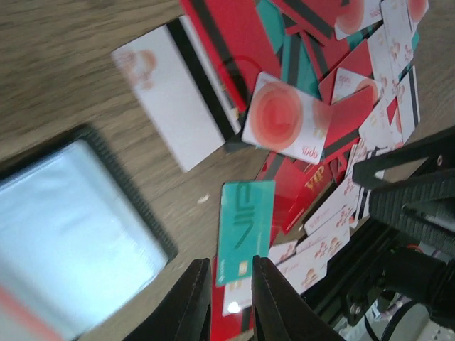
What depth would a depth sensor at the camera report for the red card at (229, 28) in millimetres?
~191mm
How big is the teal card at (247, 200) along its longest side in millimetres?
~86mm
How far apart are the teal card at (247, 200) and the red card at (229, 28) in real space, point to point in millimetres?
~129mm
